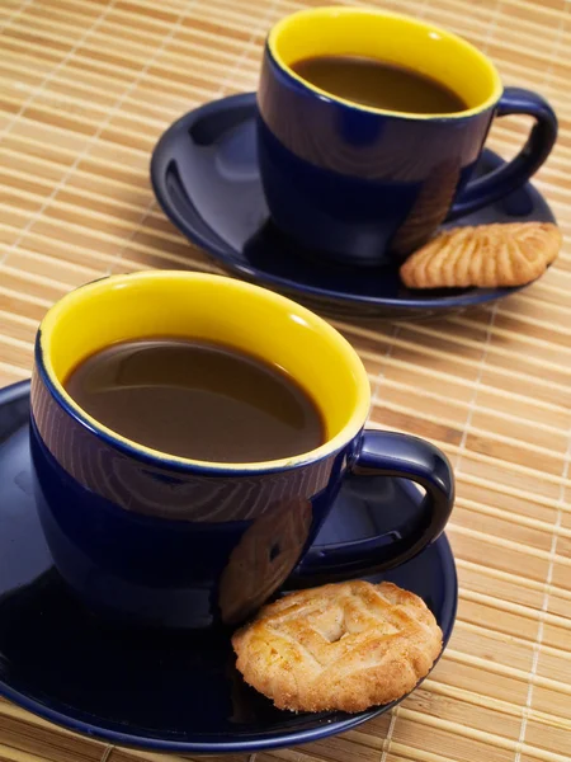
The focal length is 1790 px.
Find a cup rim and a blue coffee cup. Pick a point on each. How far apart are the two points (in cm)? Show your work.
Cup rim: at (185, 461), depth ≈ 40.7 cm
Blue coffee cup: at (210, 507), depth ≈ 41.5 cm
Offset across the image ≈ 1.2 cm
Depth offset = 41.5 − 40.7 = 0.8 cm
Total distance = √(offset across the image² + depth offset²) = √(1.2² + 0.8²) = 1.4 cm
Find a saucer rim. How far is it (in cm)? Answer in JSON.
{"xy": [287, 283], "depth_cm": 56.9}
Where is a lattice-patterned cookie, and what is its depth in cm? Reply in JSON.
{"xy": [339, 647], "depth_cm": 43.1}
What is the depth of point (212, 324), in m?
0.475
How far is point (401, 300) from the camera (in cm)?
57.8
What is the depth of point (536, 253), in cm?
59.4
